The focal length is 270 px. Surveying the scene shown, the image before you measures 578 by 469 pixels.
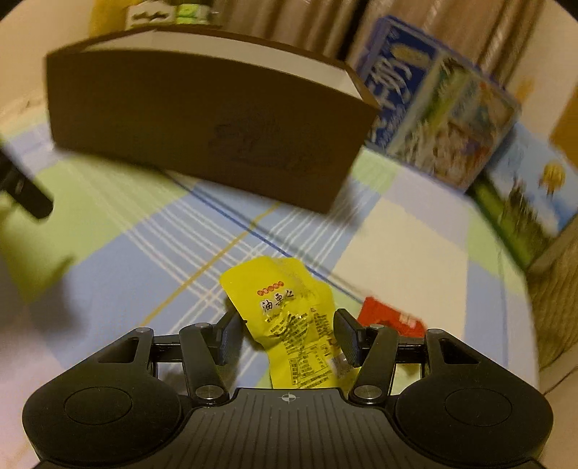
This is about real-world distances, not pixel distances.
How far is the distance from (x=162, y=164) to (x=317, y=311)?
200 mm

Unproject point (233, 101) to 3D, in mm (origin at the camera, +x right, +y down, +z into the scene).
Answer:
(-42, -114, 183)

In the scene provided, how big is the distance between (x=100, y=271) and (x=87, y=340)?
5.0 centimetres

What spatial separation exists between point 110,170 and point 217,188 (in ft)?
0.377

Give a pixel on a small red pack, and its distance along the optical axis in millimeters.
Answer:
[392, 318], 174 millimeters

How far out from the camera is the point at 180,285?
16.7cm

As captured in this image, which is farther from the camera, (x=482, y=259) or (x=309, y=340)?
(x=482, y=259)

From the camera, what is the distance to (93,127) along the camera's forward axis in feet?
0.650

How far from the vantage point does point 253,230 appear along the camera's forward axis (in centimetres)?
22.0

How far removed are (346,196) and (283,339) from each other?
207 millimetres

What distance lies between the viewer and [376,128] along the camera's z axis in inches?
15.30

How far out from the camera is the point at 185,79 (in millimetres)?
169

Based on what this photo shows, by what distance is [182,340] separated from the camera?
85 mm

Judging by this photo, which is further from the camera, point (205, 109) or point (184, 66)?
point (205, 109)

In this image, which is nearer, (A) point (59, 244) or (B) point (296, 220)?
(A) point (59, 244)

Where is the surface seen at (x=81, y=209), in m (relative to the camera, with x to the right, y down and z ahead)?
(-0.173, -0.034, 0.176)

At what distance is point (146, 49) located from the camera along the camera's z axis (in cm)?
14.7

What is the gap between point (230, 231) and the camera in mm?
212
